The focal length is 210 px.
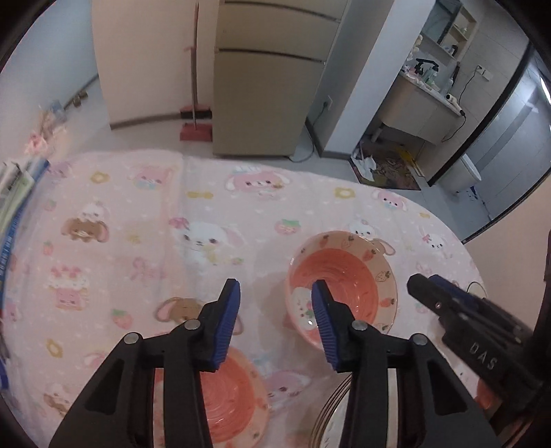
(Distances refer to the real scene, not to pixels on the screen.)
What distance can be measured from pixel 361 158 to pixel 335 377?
1.689 meters

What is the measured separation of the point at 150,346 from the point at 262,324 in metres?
0.154

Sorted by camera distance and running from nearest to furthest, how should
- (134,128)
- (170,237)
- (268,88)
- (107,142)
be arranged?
(170,237) < (268,88) < (107,142) < (134,128)

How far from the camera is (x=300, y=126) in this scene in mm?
1119

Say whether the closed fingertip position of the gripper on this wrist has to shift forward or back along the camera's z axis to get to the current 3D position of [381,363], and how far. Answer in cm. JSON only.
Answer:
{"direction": "back", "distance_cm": 7.6}

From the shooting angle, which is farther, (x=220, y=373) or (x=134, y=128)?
(x=134, y=128)

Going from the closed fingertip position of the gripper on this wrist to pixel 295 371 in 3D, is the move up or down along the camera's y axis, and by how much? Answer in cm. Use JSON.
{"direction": "down", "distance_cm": 11.1}

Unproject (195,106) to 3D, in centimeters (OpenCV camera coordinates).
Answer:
(-49.4, -77.3, 109.5)

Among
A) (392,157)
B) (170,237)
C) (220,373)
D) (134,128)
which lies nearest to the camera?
(220,373)

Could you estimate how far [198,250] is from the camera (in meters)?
0.230

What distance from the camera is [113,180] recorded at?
24.7cm

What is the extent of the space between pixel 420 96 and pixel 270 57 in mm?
1002

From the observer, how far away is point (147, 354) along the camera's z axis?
0.061 metres

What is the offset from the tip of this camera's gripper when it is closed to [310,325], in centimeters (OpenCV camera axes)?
(3.9, 6.9, 8.1)

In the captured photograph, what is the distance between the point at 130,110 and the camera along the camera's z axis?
114.0 cm

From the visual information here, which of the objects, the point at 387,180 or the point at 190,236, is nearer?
the point at 190,236

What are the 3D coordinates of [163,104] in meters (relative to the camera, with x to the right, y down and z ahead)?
(-0.791, -0.897, 1.167)

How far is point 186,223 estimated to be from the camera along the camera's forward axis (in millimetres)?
234

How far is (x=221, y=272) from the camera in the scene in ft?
0.734

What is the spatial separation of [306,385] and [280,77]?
1087mm

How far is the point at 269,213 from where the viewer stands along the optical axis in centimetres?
27.2

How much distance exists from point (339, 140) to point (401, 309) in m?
1.346

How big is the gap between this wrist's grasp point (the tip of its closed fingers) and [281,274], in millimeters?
107

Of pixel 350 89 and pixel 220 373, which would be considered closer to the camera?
pixel 220 373

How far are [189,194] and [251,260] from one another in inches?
4.74

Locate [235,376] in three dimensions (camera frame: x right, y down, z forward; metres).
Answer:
(-0.035, 0.132, 0.155)

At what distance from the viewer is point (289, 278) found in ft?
0.591
